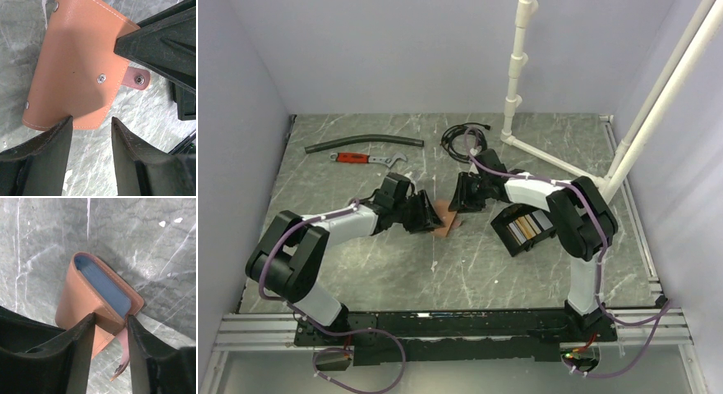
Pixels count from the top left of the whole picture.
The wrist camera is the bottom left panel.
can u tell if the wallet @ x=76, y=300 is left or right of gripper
left
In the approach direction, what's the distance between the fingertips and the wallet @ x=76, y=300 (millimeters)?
19 millimeters
